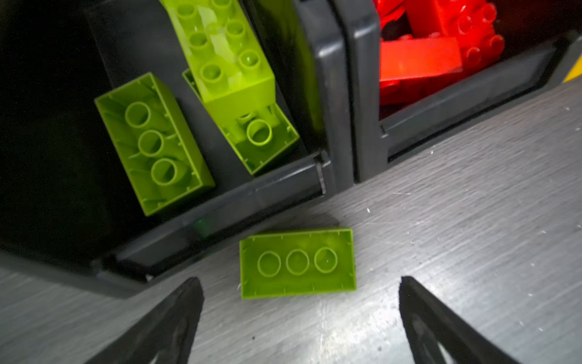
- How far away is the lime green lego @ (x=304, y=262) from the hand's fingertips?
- 0.9 in.
